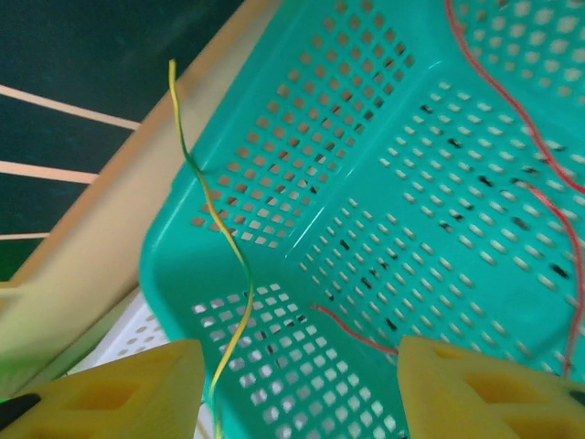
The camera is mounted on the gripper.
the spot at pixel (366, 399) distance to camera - 22.5 centimeters
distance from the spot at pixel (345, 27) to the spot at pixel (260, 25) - 5.2 centimeters
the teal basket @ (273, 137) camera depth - 21.8 centimeters
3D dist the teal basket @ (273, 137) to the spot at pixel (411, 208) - 10.3 centimeters
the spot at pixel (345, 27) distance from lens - 19.6 centimeters
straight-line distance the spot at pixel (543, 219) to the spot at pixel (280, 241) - 17.0 centimeters
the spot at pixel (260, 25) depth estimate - 21.2 centimeters
